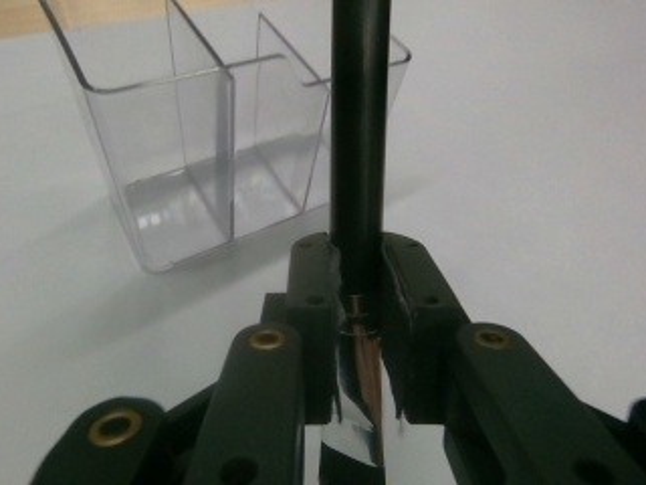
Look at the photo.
the pen at x=360, y=130 distance from lens	0.079 metres
camera range to the point at x=412, y=356	0.068 metres
the container at x=188, y=130 camera depth	0.146 metres
measured depth of the point at x=487, y=140	0.298 metres
